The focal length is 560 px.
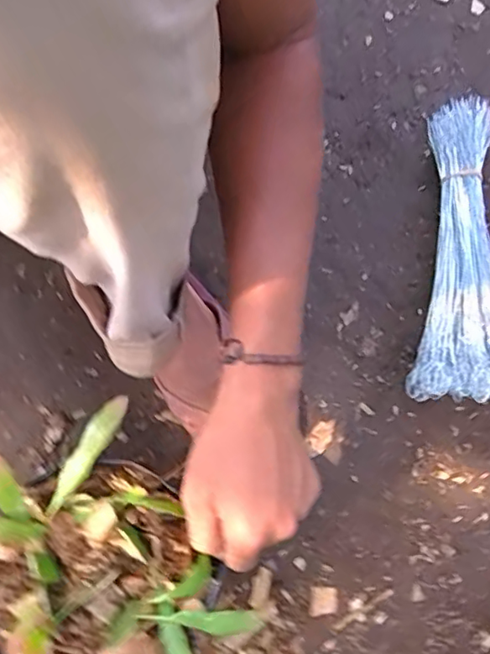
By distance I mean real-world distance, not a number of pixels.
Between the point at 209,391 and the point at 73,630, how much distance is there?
0.205 metres

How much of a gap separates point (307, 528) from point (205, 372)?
18.0 centimetres

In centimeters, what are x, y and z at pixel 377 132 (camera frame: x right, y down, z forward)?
(14.4, -20.4, 61.5)

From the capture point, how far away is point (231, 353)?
33.6 centimetres

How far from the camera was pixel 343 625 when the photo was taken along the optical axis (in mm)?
487

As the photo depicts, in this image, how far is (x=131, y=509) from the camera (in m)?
0.373

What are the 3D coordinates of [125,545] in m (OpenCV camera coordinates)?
(-0.078, 0.145, 0.363)

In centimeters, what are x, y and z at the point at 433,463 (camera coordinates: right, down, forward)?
(19.0, 13.8, 52.9)

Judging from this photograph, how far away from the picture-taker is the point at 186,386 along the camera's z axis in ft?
1.603

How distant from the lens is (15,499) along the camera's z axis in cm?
35.6

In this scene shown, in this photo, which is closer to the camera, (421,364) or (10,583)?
(10,583)

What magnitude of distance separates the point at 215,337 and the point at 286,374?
0.613 feet

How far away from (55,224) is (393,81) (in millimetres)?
499

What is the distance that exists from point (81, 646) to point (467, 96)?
56.1cm

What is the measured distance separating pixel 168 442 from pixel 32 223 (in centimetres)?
32.4

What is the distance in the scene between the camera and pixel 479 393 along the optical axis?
1.608 ft

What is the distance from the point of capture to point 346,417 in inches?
21.01

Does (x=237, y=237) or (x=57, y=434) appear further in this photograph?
(x=57, y=434)

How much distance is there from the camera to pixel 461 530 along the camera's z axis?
20.09 inches

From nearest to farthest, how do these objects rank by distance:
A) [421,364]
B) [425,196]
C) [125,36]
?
1. [125,36]
2. [421,364]
3. [425,196]

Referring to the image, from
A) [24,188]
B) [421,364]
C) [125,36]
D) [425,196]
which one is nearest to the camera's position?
[125,36]

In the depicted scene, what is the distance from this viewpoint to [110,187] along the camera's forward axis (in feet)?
0.694

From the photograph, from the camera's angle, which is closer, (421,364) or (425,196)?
(421,364)
